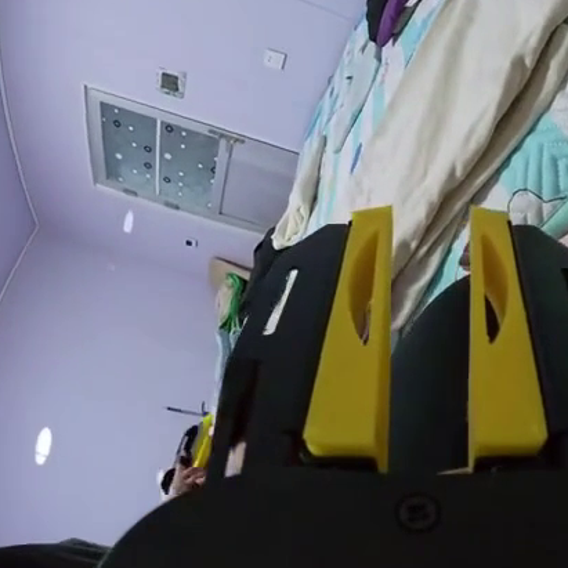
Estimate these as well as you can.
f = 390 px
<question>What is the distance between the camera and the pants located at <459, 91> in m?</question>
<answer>roughly 0.27 meters</answer>
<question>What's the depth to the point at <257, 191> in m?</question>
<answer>roughly 2.69 meters</answer>
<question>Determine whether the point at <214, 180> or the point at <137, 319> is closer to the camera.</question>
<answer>the point at <214, 180></answer>
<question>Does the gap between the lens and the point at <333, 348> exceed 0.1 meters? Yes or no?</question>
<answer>no</answer>
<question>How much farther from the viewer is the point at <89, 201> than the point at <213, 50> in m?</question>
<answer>roughly 1.32 meters</answer>
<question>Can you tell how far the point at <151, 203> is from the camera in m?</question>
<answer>roughly 3.03 meters</answer>
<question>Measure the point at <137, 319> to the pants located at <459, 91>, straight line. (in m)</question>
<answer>roughly 3.48 meters</answer>
